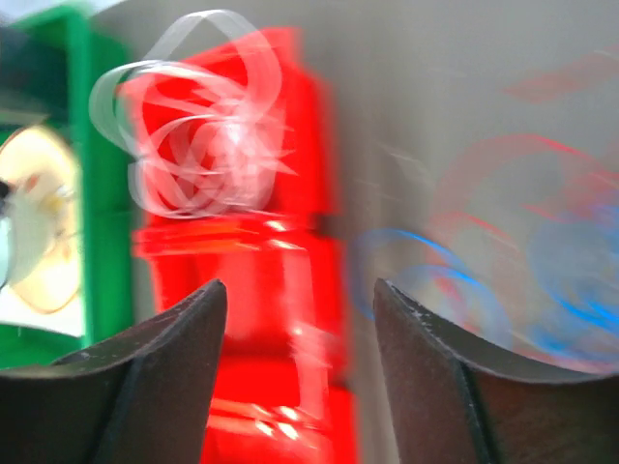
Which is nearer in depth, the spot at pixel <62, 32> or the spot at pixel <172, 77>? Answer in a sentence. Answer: I'd say the spot at pixel <172, 77>.
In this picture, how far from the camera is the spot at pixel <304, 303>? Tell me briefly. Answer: Looks like 23.6 cm.
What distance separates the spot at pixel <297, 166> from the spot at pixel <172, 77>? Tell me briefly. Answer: About 11.1 cm.
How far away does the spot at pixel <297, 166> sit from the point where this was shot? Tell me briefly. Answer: About 25.5 cm.
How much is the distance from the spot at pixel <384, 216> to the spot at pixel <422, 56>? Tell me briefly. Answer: About 11.4 cm, straight-line.
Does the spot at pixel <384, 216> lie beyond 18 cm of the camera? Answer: yes
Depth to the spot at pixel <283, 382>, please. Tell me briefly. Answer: Estimated at 28.1 cm.
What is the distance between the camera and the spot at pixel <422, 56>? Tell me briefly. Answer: Estimated at 26.3 cm.
